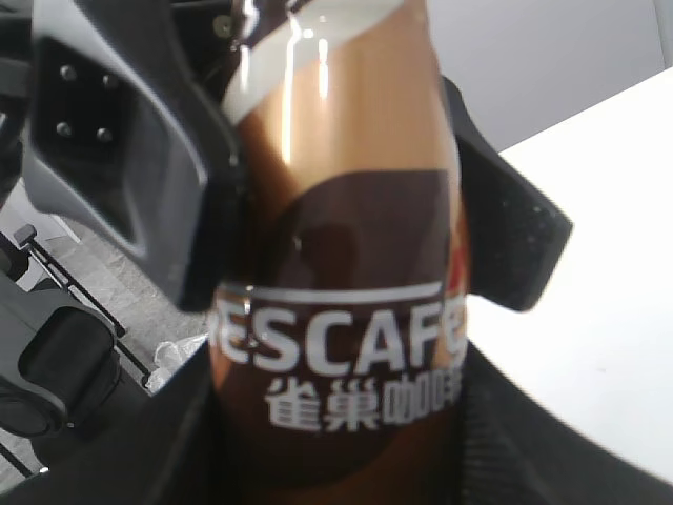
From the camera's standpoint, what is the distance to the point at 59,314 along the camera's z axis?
0.484 metres

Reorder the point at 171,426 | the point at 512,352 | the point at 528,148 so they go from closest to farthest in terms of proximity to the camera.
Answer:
the point at 171,426
the point at 512,352
the point at 528,148

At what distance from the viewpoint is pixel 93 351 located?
0.480 m

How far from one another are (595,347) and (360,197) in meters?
0.379

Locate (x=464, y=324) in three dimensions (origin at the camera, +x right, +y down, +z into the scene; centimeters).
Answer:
(2.4, 1.7, 9.7)

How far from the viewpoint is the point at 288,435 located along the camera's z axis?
8.5cm

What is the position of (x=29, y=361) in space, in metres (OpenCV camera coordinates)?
(-0.266, 0.111, 0.448)

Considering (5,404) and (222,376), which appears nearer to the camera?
(222,376)

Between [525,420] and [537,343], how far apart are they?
0.376 meters

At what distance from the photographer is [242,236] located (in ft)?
0.278

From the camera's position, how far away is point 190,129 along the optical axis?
7.6 centimetres

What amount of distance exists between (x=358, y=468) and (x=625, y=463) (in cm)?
4.0

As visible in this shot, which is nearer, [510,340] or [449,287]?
[449,287]

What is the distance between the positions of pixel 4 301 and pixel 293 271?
1.582 ft

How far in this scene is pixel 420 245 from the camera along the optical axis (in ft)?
0.280

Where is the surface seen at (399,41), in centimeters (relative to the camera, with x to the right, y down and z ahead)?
(1.0, -3.1, 8.3)

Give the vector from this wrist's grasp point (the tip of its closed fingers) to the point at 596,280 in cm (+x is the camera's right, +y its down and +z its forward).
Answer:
(22.2, 1.5, 32.3)

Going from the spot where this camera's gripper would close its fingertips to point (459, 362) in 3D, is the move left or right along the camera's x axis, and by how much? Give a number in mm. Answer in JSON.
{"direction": "right", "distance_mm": 23}

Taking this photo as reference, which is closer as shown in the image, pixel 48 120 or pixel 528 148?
pixel 48 120

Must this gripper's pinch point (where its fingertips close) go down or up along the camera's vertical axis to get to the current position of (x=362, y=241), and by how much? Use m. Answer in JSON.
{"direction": "up", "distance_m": 0.024}

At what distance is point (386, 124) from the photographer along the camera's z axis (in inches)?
3.25

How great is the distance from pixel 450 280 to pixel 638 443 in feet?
1.047

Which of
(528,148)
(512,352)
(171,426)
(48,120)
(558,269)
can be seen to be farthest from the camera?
(528,148)

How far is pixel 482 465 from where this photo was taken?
0.084 metres

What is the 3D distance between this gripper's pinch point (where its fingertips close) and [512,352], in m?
0.348

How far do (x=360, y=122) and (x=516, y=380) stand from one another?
377 millimetres

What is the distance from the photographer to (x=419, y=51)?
8.5cm
